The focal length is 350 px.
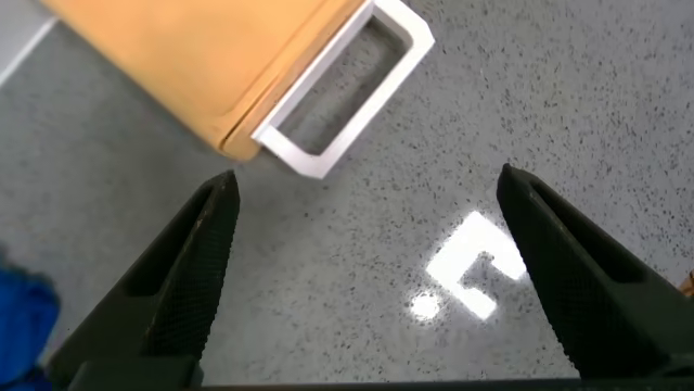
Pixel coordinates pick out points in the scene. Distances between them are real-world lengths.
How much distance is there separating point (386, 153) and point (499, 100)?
107 millimetres

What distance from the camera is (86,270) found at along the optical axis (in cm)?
29.2

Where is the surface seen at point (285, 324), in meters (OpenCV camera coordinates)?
(-0.045, 0.108, 0.292)

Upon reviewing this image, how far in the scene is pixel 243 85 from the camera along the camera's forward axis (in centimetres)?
22.2

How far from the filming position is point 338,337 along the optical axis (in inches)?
11.49

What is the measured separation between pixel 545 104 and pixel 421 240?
159 millimetres

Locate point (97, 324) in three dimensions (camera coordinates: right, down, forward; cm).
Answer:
(-4.8, 2.5, 6.8)

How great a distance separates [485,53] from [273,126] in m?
0.192

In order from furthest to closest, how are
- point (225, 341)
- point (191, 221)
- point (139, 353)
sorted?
point (225, 341) → point (191, 221) → point (139, 353)

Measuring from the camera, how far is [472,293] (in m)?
0.294

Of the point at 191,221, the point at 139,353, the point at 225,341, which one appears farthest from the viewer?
the point at 225,341

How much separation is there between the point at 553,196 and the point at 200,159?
0.267 m

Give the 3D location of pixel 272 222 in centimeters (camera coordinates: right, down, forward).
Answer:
(-5.7, 2.4, 29.4)

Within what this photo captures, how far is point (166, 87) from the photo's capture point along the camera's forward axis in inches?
8.73

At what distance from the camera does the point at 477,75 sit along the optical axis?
299 mm

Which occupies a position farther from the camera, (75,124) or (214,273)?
(75,124)

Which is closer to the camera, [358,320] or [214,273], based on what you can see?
[214,273]

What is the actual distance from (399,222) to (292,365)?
0.149 meters

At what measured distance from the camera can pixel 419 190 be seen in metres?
0.296

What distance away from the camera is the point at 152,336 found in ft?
0.218

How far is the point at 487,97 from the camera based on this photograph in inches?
11.75

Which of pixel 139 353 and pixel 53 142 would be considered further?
pixel 53 142
